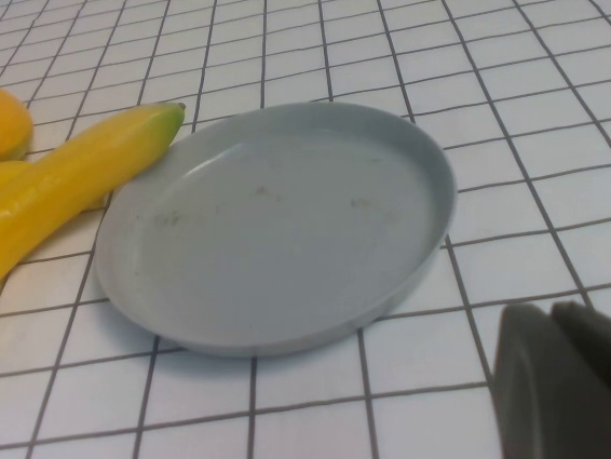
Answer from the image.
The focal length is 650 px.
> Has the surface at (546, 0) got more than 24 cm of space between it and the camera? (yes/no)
yes
